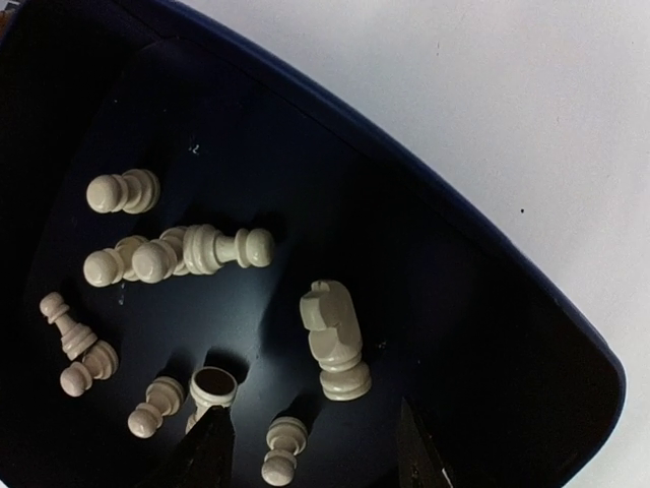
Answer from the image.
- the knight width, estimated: 1.7cm
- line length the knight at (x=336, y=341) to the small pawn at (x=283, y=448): 4.9cm
